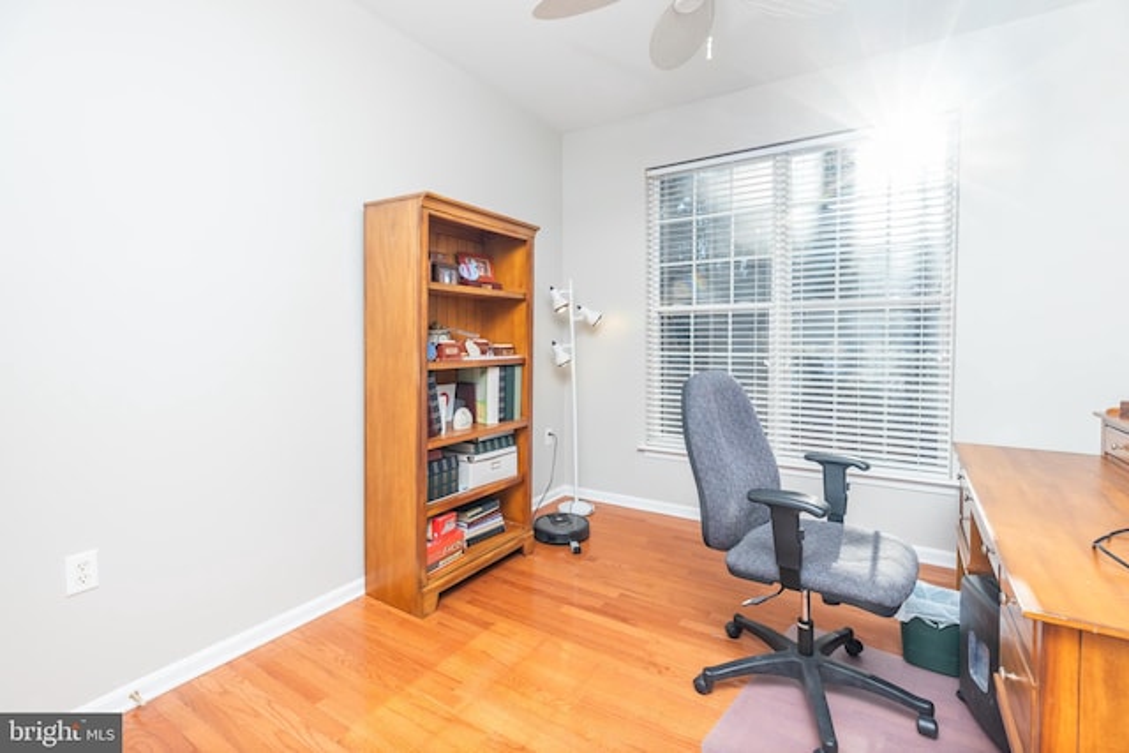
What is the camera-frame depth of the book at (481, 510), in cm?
274.8
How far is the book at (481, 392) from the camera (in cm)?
272.7
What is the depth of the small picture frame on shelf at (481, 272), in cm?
275.0
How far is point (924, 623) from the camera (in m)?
1.84
